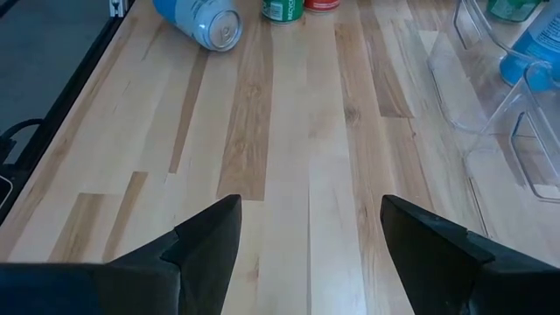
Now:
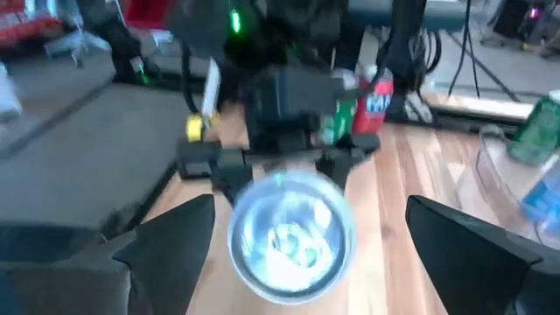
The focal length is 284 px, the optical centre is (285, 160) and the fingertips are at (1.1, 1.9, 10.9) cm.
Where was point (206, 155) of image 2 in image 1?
out of view
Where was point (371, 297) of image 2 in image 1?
[335, 185]
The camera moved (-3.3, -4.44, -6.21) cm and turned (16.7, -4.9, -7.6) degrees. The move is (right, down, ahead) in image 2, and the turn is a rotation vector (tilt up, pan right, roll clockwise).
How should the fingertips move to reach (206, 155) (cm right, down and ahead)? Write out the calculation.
In image 1: out of view, so can't triangulate
Estimated depth ≈ 21.4 cm
Right of the camera = (x - centre x) × depth / focal length = (206 - 285) × 21.4 / 284 = -6.0 cm
Down from the camera = (y - centre y) × depth / focal length = (155 - 160) × 21.4 / 284 = -0.4 cm
Offset = (right, down, depth) - fingertips = (-6.0, -0.4, 21.4) - (1.1, 1.9, 10.9) = (-7.1, -2.3, 10.5) cm
Would closing now pinch that exact spot? no
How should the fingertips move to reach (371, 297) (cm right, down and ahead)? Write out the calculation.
In image 1: (335, 185)
Lens distortion: small, but the shift is too small to rely on once the turn is undone
Estimated depth ≈ 32.0 cm
Right of the camera ≈ 9.8 cm
Down from the camera ≈ 15.7 cm
Offset = (right, down, depth) - fingertips = (9.8, 15.7, 32.0) - (1.1, 1.9, 10.9) = (8.7, 13.8, 21.1) cm
Would closing now pinch that exact spot? no
